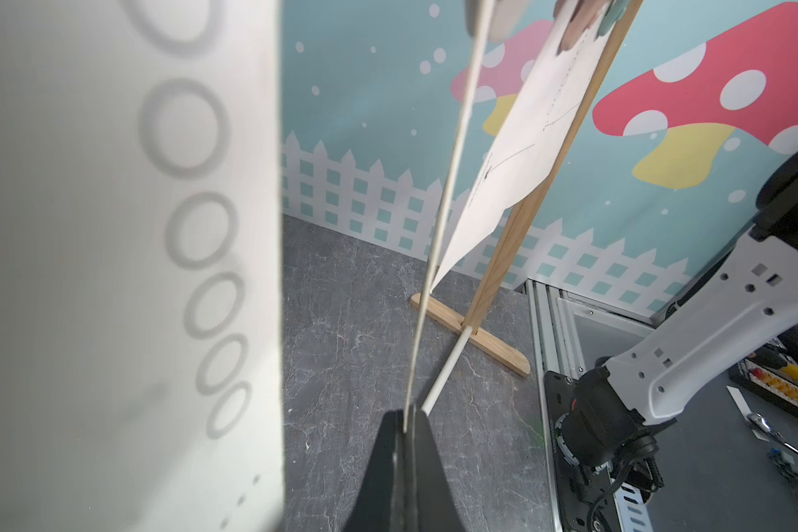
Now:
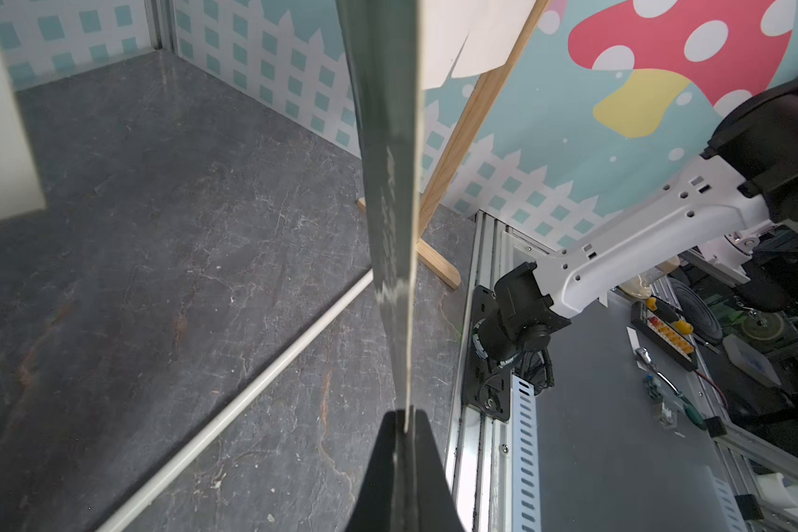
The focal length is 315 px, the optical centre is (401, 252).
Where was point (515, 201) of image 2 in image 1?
[564, 266]
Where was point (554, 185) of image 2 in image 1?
[605, 245]
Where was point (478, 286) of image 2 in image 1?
[547, 371]
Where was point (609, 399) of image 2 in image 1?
[734, 491]
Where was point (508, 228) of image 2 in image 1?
[562, 292]
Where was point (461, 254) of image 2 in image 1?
[521, 335]
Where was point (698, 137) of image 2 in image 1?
[758, 178]
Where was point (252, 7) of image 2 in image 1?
[289, 143]
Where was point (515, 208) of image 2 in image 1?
[566, 272]
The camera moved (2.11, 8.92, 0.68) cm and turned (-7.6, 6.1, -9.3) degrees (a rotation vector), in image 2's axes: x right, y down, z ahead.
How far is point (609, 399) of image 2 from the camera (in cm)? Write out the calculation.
Same point in image 1: (734, 491)
Lens distortion: small, but non-square pixels can throw off triangulation
Estimated depth ≈ 52.1 cm
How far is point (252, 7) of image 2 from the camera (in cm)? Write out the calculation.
Same point in image 1: (289, 143)
Lens distortion: small, but non-square pixels can throw off triangulation
Estimated depth ≈ 56.6 cm
